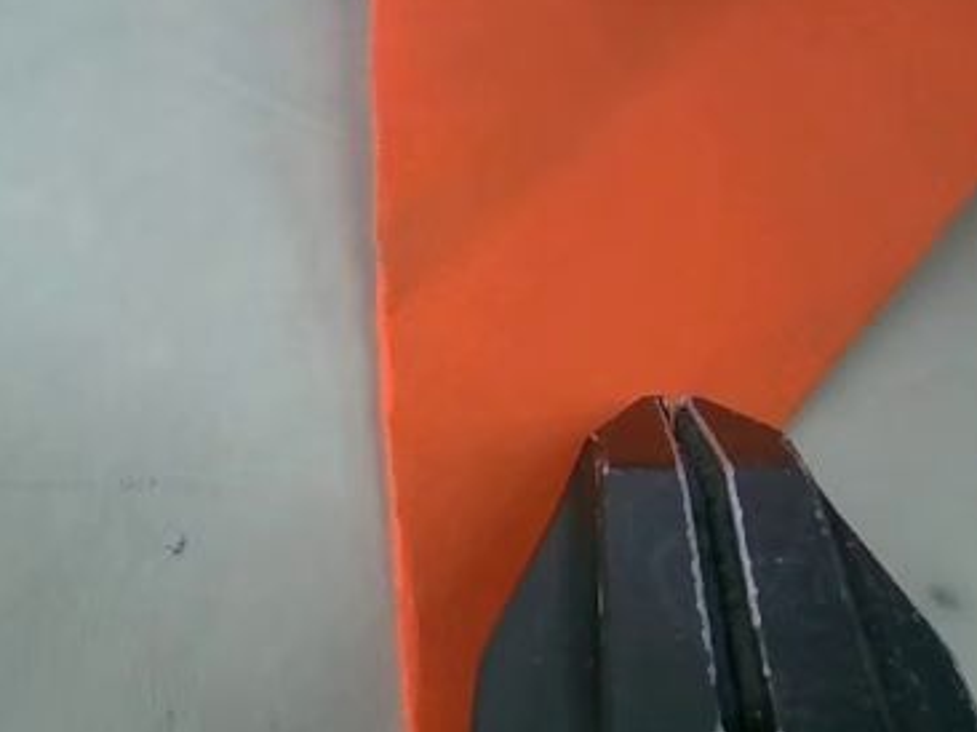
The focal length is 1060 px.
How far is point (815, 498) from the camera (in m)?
0.074
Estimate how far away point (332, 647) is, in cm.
9.2
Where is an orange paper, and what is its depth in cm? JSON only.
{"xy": [706, 49], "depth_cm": 12.8}
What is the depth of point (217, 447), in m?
0.099
